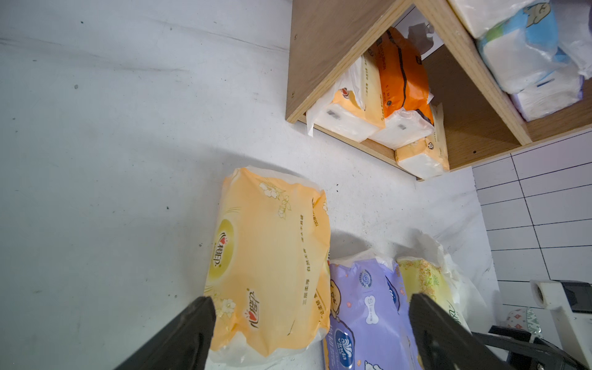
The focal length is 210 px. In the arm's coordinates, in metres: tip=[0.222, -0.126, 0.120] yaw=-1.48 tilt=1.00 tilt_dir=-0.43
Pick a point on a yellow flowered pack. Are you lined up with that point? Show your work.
Yellow flowered pack: at (268, 288)
Going straight down, the gripper lands at: (251, 291)
Error right in the picture: about 0.012 m
Error up in the picture: about 0.002 m
Picture right, in the arm's axes = (cos(yaw), sin(yaw)) = (cos(-1.48), sin(-1.48)) = (0.091, -0.996)
Picture up, in the arm's axes = (-sin(yaw), cos(yaw)) = (0.996, 0.091)
Move = error right * picture right + error up * picture up = 0.012 * (0.091, -0.996) + 0.002 * (0.996, 0.091) = (0.003, -0.012) m
Target = tip + move = (0.222, -0.126) + (0.003, -0.012) = (0.225, -0.138) m
Length of the move = sqrt(0.003^2 + (-0.012)^2) = 0.012 m
Lined up (within 0.02 m)? 0.012 < 0.02, so yes
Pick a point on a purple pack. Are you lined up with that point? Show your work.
Purple pack: at (368, 341)
Going straight down, the gripper lands at: (251, 291)
Error right in the picture: about 0.112 m
Error up in the picture: about -0.042 m
Picture right, in the arm's axes = (cos(yaw), sin(yaw)) = (cos(-1.48), sin(-1.48)) = (0.091, -0.996)
Picture up, in the arm's axes = (-sin(yaw), cos(yaw)) = (0.996, 0.091)
Move = error right * picture right + error up * picture up = 0.112 * (0.091, -0.996) + (-0.042) * (0.996, 0.091) = (-0.032, -0.115) m
Target = tip + move = (0.222, -0.126) + (-0.032, -0.115) = (0.190, -0.241) m
Length of the move = sqrt((-0.032)^2 + (-0.115)^2) = 0.119 m
Lined up (within 0.02 m)? 0.119 >= 0.02, so no
